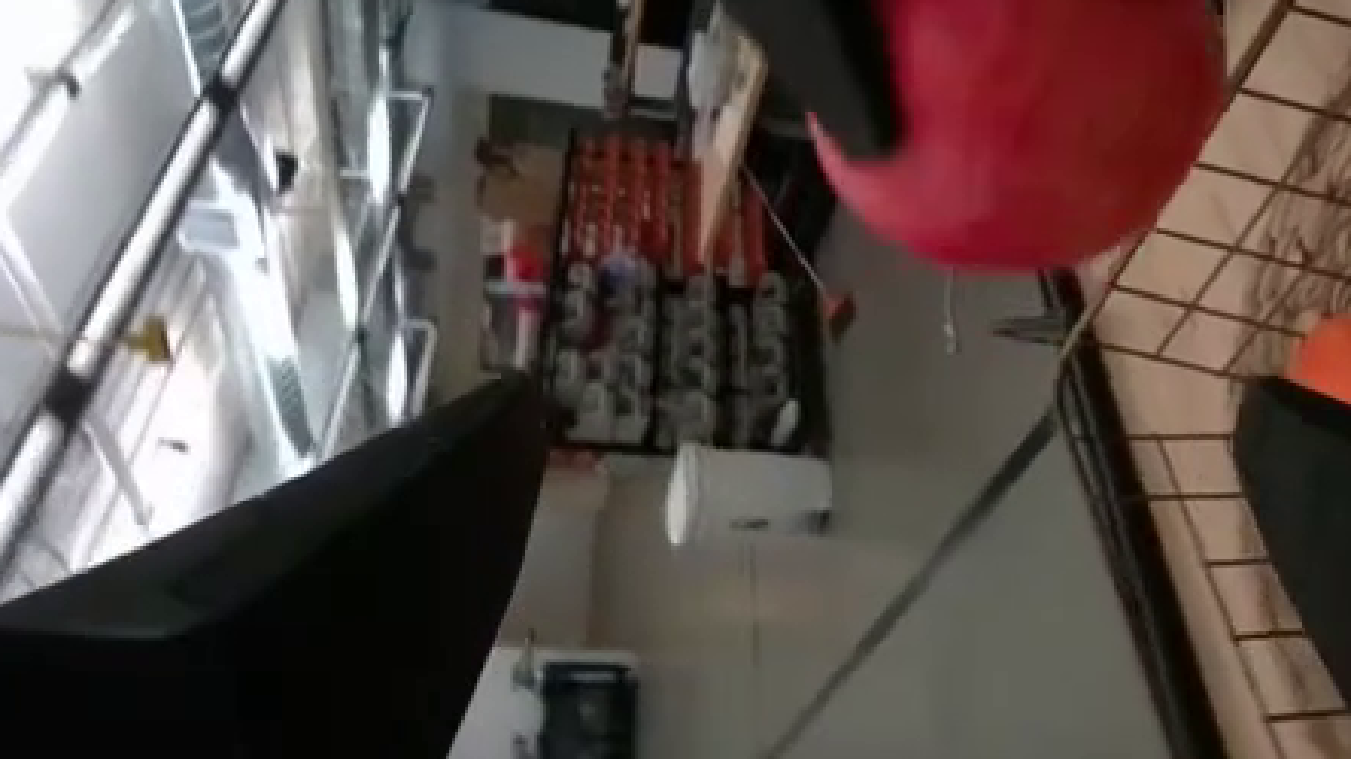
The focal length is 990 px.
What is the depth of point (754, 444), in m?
4.051
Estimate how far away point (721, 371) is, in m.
4.165
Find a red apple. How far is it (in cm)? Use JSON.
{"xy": [1042, 1], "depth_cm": 14.7}
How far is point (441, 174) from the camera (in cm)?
485.3
